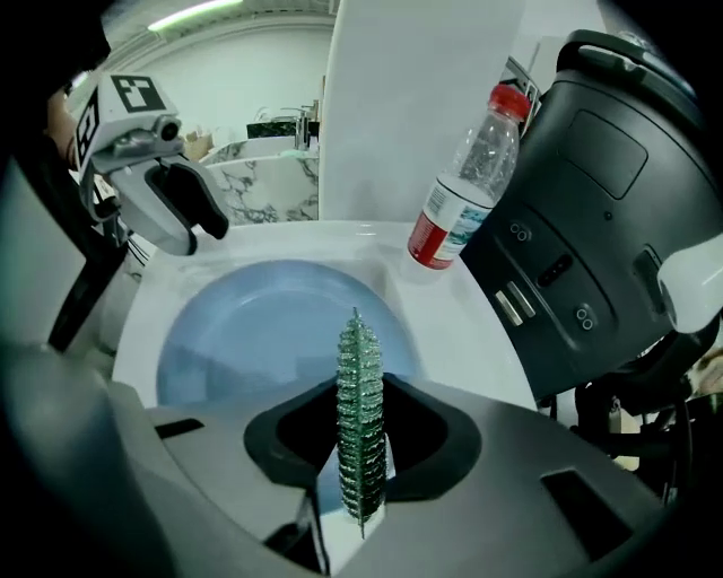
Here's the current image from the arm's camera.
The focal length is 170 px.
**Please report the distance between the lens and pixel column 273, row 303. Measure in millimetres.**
Its depth is about 188 millimetres.

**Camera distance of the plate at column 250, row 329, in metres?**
Its depth is about 0.167 metres.

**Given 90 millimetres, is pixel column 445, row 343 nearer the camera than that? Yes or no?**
no

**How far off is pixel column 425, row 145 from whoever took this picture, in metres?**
About 0.214 metres from the camera.

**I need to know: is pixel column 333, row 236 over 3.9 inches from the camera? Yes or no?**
yes

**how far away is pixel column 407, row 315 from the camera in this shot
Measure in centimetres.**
It's about 20.5 centimetres away.

